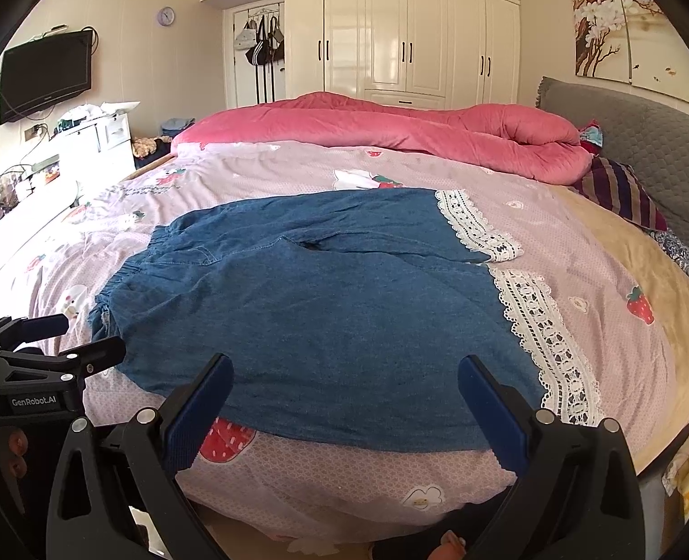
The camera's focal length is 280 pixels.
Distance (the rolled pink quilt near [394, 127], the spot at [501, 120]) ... 514 mm.
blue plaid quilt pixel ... Can't see any blue plaid quilt.
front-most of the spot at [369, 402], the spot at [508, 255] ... The spot at [369, 402].
